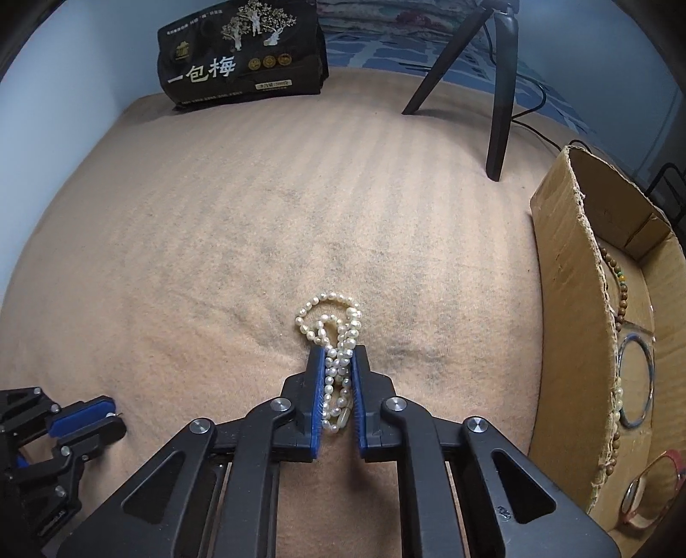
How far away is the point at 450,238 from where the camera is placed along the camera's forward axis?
14.8 cm

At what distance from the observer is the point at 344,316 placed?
129 millimetres

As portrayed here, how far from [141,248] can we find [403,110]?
27.9cm

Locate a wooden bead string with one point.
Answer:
(622, 292)

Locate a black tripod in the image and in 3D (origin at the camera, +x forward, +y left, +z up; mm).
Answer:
(497, 86), at (137, -129, 160)

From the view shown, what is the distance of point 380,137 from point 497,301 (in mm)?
164

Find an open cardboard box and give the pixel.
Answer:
[570,309]

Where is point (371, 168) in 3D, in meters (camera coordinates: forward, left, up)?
(0.181, -0.025, 0.087)

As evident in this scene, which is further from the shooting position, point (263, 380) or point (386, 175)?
point (386, 175)

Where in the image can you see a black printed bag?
[242,56]

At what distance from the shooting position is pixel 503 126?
155mm

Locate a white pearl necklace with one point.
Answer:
(332, 339)

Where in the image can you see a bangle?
(637, 382)

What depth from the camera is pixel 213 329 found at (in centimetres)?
12.9

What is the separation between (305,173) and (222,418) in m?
0.168

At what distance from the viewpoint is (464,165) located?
0.184m

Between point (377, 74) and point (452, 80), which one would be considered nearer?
point (377, 74)

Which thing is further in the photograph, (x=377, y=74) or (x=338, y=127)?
(x=377, y=74)

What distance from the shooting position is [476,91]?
0.267 metres

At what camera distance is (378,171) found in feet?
0.587

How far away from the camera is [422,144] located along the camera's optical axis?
0.647 ft

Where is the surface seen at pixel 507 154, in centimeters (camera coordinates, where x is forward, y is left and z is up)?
(19.6, -16.7, 12.8)

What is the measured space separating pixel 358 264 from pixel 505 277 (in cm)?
8.8
